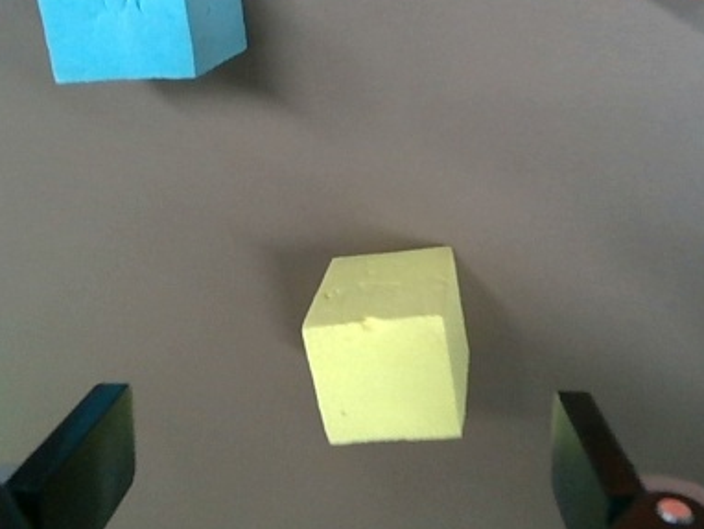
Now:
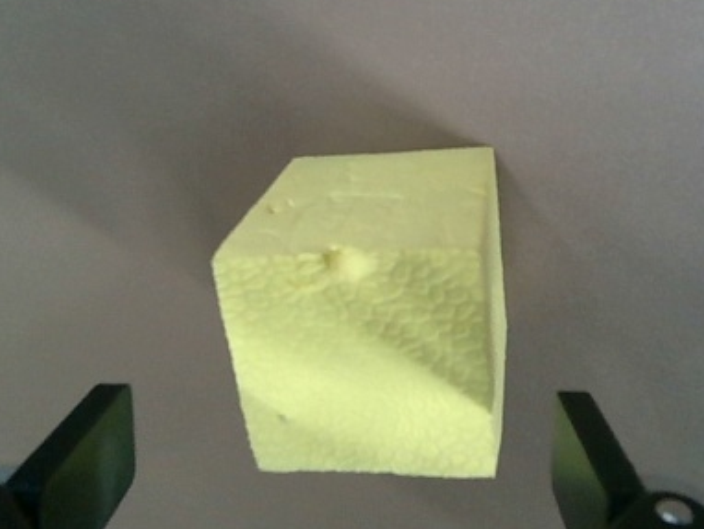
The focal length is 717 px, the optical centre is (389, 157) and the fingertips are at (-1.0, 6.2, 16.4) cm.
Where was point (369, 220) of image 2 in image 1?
[383, 300]
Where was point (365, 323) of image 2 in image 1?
[385, 358]
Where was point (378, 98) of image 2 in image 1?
[380, 222]
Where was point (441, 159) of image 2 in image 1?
[420, 256]
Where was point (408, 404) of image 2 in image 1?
[412, 401]
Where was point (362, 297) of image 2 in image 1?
[382, 345]
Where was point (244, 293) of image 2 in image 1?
[319, 346]
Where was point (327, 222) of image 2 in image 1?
[359, 302]
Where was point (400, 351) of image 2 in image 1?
[404, 372]
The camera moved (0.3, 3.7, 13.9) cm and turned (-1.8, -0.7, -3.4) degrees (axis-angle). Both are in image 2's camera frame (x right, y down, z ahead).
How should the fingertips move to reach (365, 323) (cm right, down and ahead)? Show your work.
In image 1: (385, 358)
Lens distortion: small, but there's too little parallax to triangulate reliably
Depth ≈ 15.0 cm
Right of the camera = (x − centre x) × depth ÷ focal length = (365 − 389) × 15.0 ÷ 717 = -0.5 cm
Down from the camera = (y − centre y) × depth ÷ focal length = (323 − 157) × 15.0 ÷ 717 = 3.5 cm
From the fingertips = (right, down, depth) − fingertips = (-0.5, 3.5, 15.0) − (-1.0, 6.2, 16.4) = (0.5, -2.7, -1.4) cm
Would closing now pinch that exact spot? no
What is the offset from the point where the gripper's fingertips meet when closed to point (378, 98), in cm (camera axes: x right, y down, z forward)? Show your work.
In image 1: (380, 222)
Lens distortion: small
Without the rotation = (380, 222) rotated by (1.8, 0.7, 3.4) degrees = (386, 199)
Parallax in y = 199 − 98 = 101 px
Pixels from centre = 199 − 157 = 42 px
Depth = (focal length × move down − pixels from centre × move ahead) ÷ parallax = (717 × 3.7 − 42 × 13.9) ÷ 101 = (2652.9 − 583.8) ÷ 101 = 2069.1 ÷ 101 = 20.5 cm
Right of the camera = (x − centre x) × depth ÷ focal length = (378 − 389) × 20.5 ÷ 717 = -0.3 cm
Down from the camera = (y − centre y) × depth ÷ focal length = (98 − 157) × 20.5 ÷ 717 = -1.7 cm
From the fingertips = (right, down, depth) − fingertips = (-0.3, -1.7, 20.5) − (-1.0, 6.2, 16.4) = (0.7, -7.9, 4.1) cm
Would closing now pinch that exact spot? no
